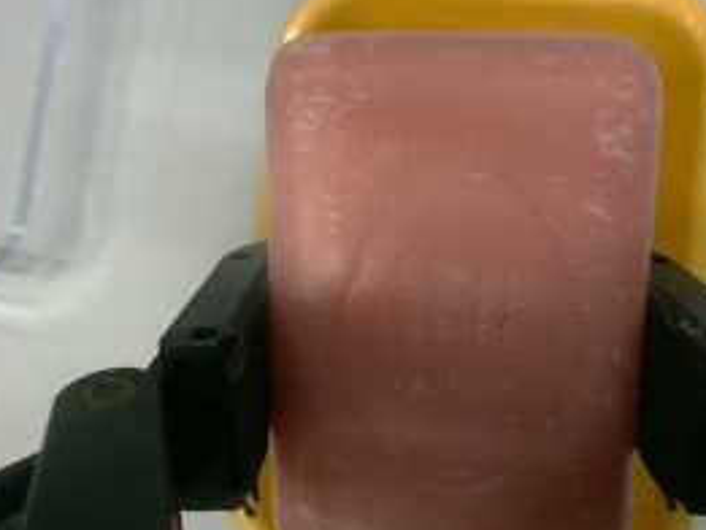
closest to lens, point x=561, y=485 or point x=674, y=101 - Point x=561, y=485.
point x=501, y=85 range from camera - 6.5 cm.
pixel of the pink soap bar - x=461, y=287
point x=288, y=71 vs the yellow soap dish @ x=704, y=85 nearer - Point x=288, y=71.
